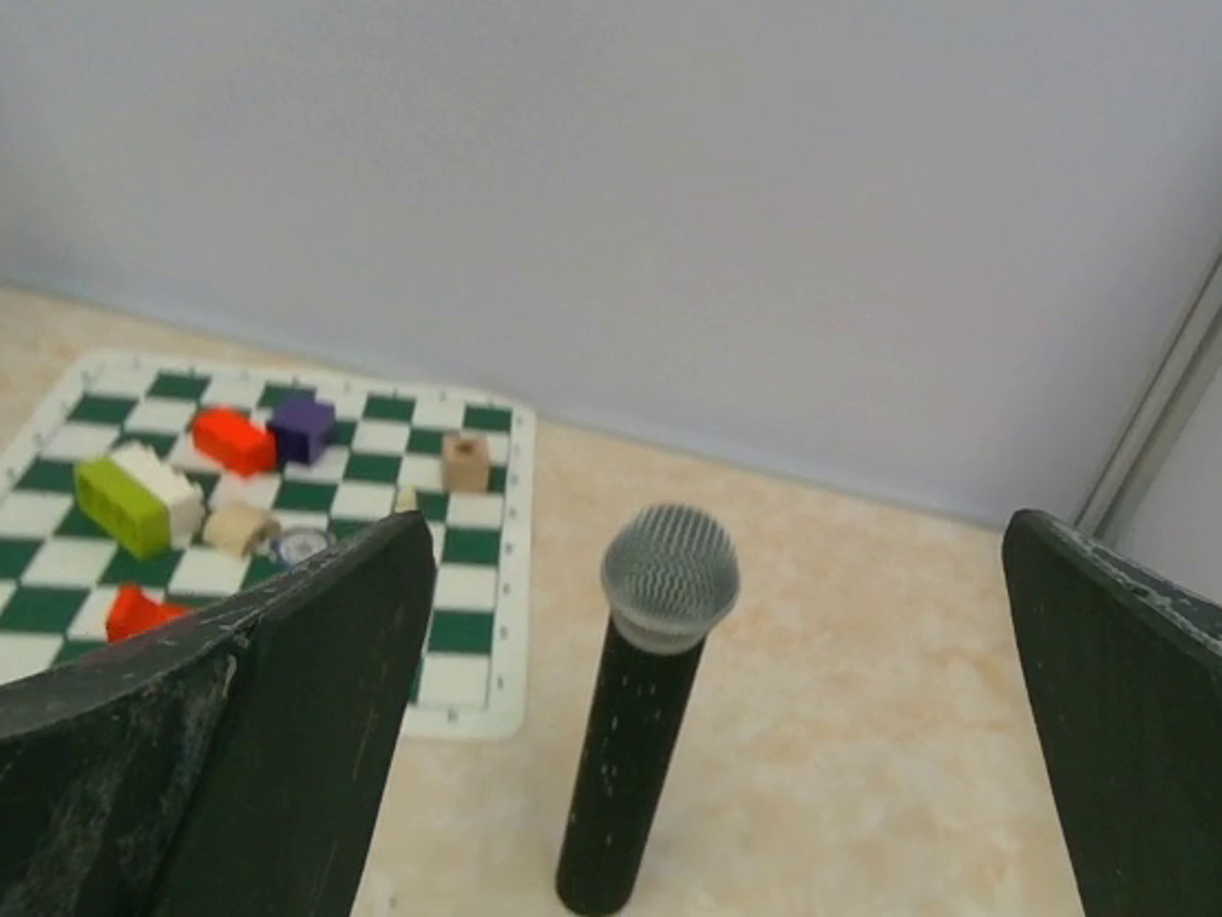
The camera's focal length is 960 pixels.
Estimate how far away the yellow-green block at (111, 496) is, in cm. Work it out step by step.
Physical size ≈ 7.2 cm
Endpoints: (77, 465), (167, 547)
Apparent size = √((167 - 77)² + (547 - 465)²) = 122 px
Distance from the camera = focal length · physical size / apparent size = 960 · 7.2 / 122 = 56.7 cm
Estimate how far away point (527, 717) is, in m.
0.532
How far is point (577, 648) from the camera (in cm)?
58.0
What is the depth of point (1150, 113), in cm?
64.4
